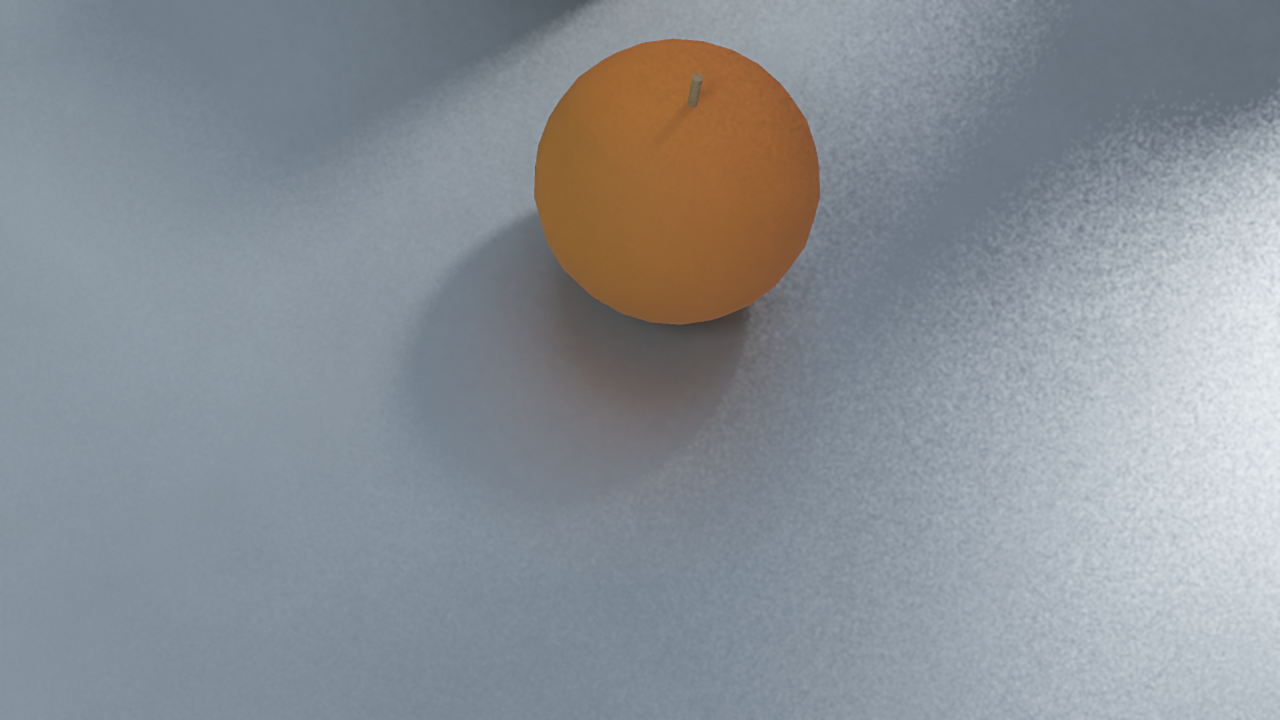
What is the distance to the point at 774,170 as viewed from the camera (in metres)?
0.866

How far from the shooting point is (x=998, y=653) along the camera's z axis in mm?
867

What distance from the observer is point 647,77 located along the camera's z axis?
869mm

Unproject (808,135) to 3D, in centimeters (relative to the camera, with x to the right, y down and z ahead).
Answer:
(4.0, -5.4, 88.2)

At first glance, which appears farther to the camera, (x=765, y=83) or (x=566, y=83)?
(x=566, y=83)

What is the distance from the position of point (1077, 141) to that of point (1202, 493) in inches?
4.21

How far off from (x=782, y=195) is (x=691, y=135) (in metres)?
0.027

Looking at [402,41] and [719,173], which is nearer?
[719,173]

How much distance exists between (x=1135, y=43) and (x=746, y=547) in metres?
0.191

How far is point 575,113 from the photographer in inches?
34.35

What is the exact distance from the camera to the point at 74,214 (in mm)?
906

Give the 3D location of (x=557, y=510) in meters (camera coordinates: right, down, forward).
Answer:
(-0.020, 0.036, 0.875)

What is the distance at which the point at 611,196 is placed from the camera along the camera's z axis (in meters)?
0.861

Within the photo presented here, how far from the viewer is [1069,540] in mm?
886

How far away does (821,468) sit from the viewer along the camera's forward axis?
2.917 ft

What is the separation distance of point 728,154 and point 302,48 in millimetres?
137

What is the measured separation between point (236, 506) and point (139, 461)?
26mm

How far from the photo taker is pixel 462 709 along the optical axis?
0.844 metres

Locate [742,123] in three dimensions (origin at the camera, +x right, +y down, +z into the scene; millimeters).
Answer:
(24, -56, 865)
